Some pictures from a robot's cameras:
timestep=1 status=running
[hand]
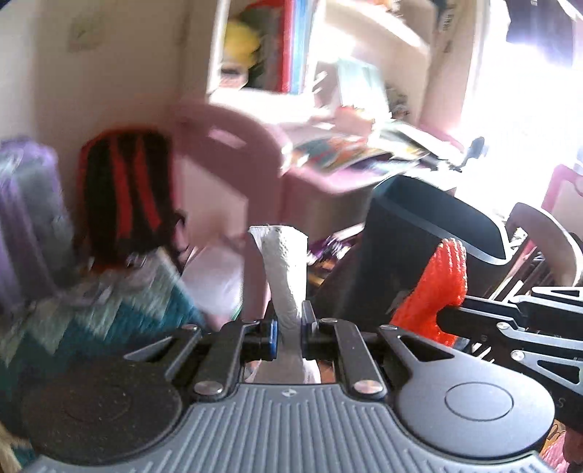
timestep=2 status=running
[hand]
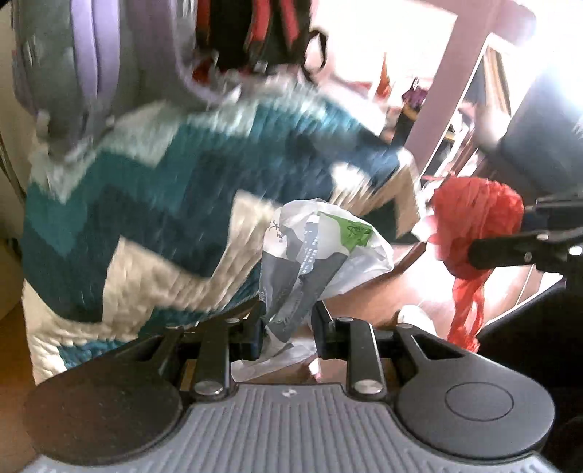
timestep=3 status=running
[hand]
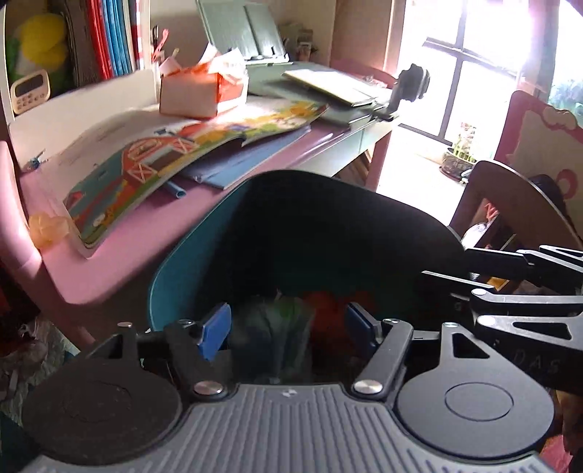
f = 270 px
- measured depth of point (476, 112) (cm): 188.3
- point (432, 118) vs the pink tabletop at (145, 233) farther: point (432, 118)
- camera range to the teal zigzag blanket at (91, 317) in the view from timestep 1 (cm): 49.8
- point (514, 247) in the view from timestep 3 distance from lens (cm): 31.1
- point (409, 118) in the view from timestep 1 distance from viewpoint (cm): 119.2
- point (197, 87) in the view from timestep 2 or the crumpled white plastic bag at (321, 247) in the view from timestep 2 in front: crumpled white plastic bag at (321, 247) in the view from timestep 2
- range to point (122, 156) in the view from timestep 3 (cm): 24.1
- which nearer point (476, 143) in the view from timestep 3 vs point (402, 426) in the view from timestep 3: point (402, 426) in the view from timestep 3
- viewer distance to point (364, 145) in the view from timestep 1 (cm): 47.1
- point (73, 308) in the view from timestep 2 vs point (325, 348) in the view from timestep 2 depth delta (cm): 11.2
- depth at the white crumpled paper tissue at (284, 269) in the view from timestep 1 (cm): 12.4
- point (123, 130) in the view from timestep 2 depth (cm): 37.5
